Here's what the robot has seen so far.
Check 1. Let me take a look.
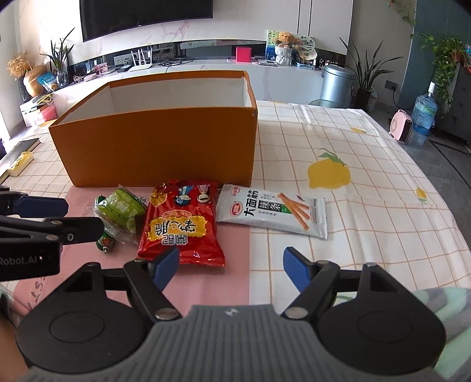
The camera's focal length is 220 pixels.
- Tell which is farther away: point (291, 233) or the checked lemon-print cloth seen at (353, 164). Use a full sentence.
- Ranking point (291, 233) and the checked lemon-print cloth seen at (353, 164) by depth, the farther comes out as the checked lemon-print cloth seen at (353, 164).
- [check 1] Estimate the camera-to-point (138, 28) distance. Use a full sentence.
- The range from the camera to point (138, 28) is 1.320 m.
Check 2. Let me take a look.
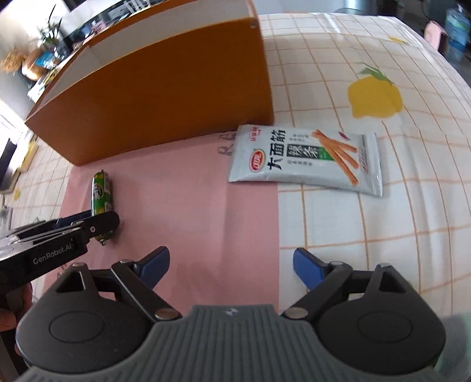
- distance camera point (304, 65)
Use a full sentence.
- The camera is separated from point (304, 65) by 0.246 m.
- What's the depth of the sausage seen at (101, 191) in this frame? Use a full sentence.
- Relative to the camera, the sausage seen at (101, 191) sits at a depth of 0.207 m.
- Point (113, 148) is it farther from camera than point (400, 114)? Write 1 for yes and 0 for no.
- 1
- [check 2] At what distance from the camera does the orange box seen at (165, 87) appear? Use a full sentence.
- The camera sees the orange box seen at (165, 87) at a depth of 0.166 m.
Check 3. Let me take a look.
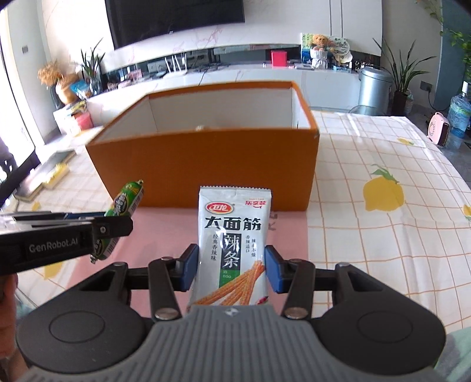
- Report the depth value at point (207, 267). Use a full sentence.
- The camera sees point (207, 267) at a depth of 0.130 m.
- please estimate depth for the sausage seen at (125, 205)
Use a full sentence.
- The camera is separated from the sausage seen at (125, 205) by 0.183 m.
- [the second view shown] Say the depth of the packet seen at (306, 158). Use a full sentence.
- The z-distance from the camera to the packet seen at (306, 158) is 0.178 m.
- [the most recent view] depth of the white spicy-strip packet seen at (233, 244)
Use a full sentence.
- The white spicy-strip packet seen at (233, 244) lies at roughly 0.138 m from the camera.
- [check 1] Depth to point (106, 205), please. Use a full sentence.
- The range from the camera to point (106, 205) is 0.210 m.
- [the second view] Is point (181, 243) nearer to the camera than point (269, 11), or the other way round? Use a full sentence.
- Depth-wise, of point (269, 11) and point (181, 243), the nearer is point (181, 243).
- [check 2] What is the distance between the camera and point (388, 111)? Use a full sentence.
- Point (388, 111) lies at roughly 0.186 m from the camera.
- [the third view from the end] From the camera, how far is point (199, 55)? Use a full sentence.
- Point (199, 55) has a depth from the camera of 1.588 m.
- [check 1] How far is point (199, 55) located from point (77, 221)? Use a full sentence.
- The actual distance between point (199, 55) and point (77, 221) is close to 1.932 m.
